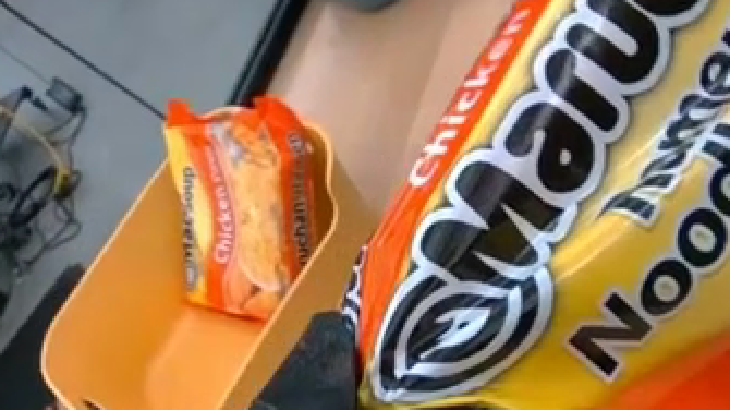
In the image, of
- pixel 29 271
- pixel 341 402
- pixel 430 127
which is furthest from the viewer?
pixel 29 271

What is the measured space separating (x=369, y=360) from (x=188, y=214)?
0.367 metres

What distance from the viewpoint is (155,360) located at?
0.462 m

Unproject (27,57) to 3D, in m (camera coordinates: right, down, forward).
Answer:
(-1.699, -0.741, 3.411)

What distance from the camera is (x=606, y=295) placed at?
0.281ft

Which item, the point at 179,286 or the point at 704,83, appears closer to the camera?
the point at 704,83

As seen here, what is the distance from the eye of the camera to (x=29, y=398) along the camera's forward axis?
196.8cm

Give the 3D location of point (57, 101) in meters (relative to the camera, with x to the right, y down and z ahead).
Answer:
(-1.324, -0.447, 2.933)

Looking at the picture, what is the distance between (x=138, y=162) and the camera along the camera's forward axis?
7.801 ft

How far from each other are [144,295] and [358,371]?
0.406 m

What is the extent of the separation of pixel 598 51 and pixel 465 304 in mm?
36

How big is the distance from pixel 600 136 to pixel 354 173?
1.264 feet

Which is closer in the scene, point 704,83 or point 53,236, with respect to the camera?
point 704,83

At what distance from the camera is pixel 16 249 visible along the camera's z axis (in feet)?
8.219

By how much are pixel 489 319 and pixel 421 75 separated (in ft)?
1.383

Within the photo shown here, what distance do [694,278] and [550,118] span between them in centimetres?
2.6

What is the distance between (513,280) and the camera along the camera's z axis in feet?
0.280

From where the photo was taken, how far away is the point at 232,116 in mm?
407

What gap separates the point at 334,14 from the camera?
59.3 centimetres

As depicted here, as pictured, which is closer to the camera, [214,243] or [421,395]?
[421,395]

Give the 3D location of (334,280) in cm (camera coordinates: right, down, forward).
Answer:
(-1.8, 4.2, 39.3)

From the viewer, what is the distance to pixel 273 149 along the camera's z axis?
391mm

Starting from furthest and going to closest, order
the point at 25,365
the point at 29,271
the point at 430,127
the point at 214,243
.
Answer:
the point at 29,271
the point at 25,365
the point at 430,127
the point at 214,243
